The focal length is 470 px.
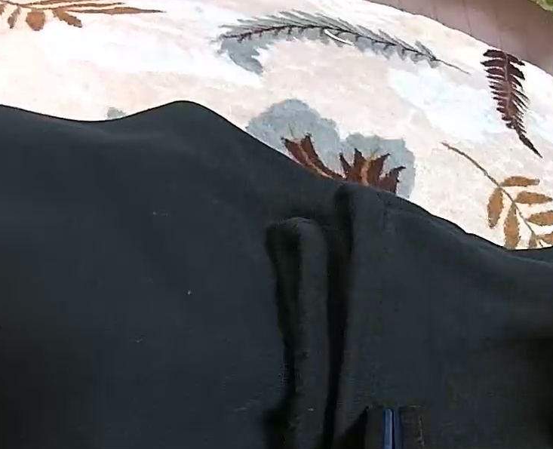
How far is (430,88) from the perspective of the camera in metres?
0.33

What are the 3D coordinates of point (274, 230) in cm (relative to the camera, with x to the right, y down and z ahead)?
(0.0, 0.2, 13.8)

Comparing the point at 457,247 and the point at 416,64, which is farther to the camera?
the point at 416,64

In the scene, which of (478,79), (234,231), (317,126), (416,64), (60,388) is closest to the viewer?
(60,388)

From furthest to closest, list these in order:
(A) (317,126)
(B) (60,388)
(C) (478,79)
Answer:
(C) (478,79), (A) (317,126), (B) (60,388)

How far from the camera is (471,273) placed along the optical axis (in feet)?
0.47

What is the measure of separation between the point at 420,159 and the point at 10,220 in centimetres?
20.9

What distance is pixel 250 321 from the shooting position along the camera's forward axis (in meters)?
0.12

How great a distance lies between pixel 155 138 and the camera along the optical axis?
14.2 cm

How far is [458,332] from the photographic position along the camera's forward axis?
0.439 ft

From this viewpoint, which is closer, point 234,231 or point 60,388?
point 60,388

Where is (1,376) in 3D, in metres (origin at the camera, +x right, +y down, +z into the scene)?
(-0.062, 0.029, 0.084)

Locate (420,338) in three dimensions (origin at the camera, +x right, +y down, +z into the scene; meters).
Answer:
(0.041, 0.033, 0.127)

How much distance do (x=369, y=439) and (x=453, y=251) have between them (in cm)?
7.3

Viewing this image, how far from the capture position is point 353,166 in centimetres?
22.0

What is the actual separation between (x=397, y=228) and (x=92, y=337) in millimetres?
92

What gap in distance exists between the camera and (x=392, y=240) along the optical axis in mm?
135

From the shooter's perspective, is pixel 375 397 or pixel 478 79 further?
pixel 478 79

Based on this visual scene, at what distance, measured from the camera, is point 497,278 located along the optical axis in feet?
0.48

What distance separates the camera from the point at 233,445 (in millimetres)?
101

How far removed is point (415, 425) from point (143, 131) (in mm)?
120
